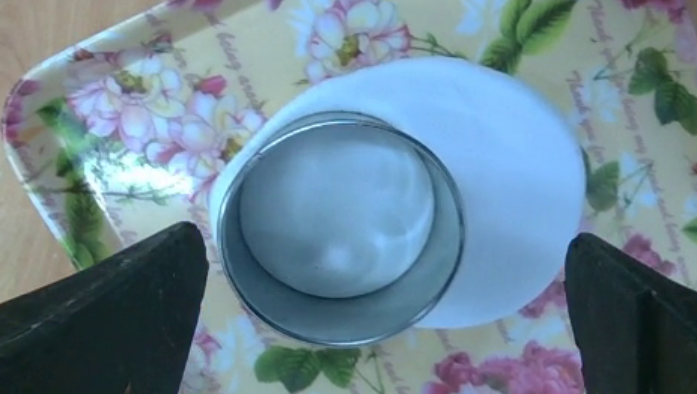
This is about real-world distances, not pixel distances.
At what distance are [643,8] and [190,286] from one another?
0.177 metres

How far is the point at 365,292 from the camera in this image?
0.228 m

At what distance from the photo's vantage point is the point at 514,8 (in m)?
0.213

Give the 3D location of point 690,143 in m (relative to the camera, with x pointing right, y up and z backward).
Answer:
(0.127, 0.020, -0.228)

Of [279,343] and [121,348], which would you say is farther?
[279,343]

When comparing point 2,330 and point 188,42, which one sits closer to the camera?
point 2,330

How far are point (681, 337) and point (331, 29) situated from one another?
0.156m

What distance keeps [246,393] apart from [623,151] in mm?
162

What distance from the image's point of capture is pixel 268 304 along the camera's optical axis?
205 mm

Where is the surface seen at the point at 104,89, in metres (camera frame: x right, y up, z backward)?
(-0.076, 0.034, -0.208)

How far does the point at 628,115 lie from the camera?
225mm

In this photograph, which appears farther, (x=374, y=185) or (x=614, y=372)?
(x=374, y=185)

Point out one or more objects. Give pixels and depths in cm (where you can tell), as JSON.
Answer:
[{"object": "yellow floral tray", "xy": [154, 96], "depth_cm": 21.0}, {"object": "shiny metal ring cutter", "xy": [339, 319]}]

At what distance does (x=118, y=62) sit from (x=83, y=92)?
0.015 m

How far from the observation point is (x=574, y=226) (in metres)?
0.221

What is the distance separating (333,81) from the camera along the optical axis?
0.686 ft

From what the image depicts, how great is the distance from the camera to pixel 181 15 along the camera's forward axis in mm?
195

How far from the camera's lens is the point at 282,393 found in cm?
23.7
